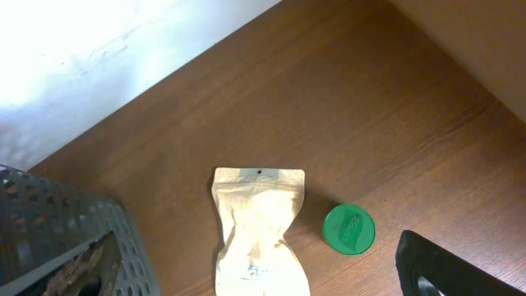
> Would pulling the crumpled beige paper pouch toward the green-lidded round jar mean dragging it to the left in the image?
no
> Suppose the image were accidentally flipped horizontally. Would the crumpled beige paper pouch then show up to the right or left of the green-lidded round jar?
right
